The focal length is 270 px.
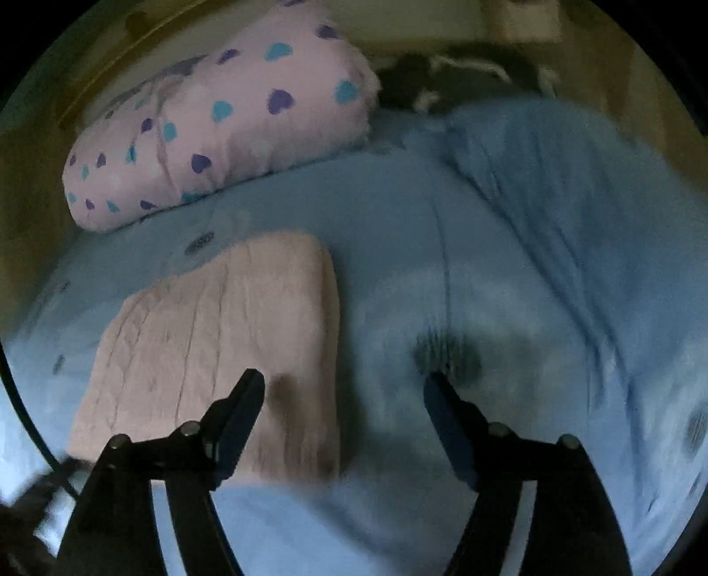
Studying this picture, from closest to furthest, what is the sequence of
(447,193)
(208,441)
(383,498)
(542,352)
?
(208,441), (383,498), (542,352), (447,193)

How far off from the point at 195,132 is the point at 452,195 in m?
0.42

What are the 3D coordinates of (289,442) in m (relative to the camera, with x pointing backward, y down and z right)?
(-0.117, 0.069, -0.027)

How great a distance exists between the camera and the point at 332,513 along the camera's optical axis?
127mm

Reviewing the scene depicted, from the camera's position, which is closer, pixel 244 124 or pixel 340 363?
pixel 340 363

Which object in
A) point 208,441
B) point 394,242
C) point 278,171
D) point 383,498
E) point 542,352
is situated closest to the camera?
point 208,441

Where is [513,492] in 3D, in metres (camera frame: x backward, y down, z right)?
(-0.045, 0.048, 0.042)

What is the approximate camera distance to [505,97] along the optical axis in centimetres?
30.6

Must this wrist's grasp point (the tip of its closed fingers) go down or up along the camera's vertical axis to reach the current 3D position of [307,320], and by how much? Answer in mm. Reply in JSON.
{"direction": "up", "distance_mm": 25}

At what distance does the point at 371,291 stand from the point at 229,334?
4.81 inches

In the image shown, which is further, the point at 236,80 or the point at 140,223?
the point at 140,223

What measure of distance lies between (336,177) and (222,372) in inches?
13.65

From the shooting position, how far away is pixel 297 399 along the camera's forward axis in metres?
0.13

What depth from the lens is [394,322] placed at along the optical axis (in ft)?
0.68

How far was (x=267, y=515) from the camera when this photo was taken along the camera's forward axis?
0.13 metres

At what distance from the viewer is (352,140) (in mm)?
420

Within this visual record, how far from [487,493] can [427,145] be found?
486 millimetres

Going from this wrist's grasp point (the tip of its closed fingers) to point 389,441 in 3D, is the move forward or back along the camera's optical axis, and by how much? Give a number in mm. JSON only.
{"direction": "forward", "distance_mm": 22}

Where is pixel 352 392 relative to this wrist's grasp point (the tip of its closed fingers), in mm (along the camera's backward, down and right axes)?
(-48, 25, 4)

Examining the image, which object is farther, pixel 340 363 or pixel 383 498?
pixel 340 363

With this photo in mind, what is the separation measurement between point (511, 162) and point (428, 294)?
0.766 feet

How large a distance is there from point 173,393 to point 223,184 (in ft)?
1.44

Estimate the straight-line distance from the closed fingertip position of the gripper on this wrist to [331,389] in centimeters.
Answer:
2.7

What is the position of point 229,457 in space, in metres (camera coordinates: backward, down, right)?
(-0.070, 0.049, -0.036)

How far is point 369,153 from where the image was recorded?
0.44 m

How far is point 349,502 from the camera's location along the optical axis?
130 millimetres

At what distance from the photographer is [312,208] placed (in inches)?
13.60
